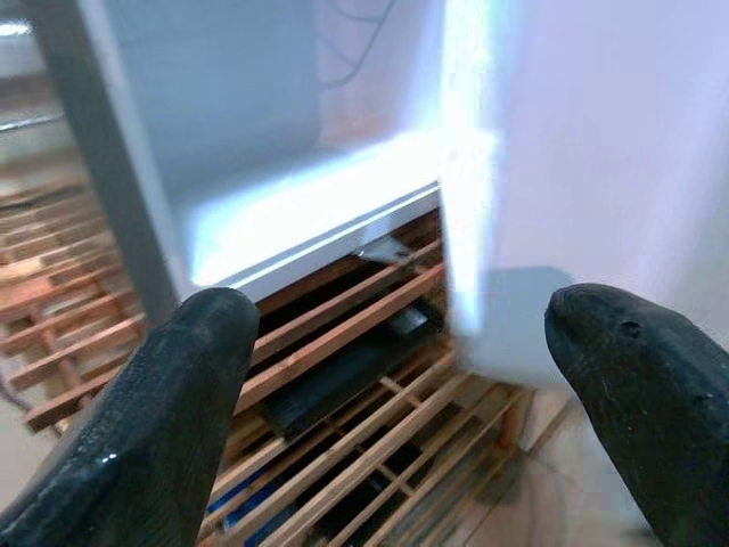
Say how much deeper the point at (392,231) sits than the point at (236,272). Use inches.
3.9 in

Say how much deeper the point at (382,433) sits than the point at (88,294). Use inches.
4.6 in

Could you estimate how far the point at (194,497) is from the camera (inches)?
2.8 in

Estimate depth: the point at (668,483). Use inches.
2.7 in

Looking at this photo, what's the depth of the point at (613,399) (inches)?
3.1 in

